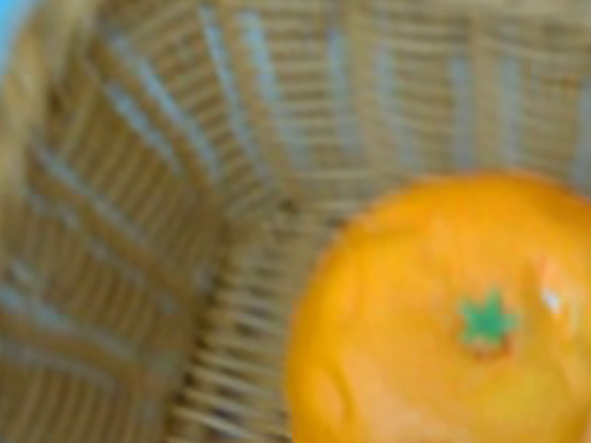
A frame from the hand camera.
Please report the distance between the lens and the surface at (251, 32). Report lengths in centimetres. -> 24.1 centimetres
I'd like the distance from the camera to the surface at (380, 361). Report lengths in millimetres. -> 204 millimetres
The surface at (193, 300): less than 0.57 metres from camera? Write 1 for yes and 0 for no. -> 1
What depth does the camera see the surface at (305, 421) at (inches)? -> 8.3 inches
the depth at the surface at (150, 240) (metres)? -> 0.252 metres
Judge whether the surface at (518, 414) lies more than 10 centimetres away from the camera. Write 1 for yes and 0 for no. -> 1
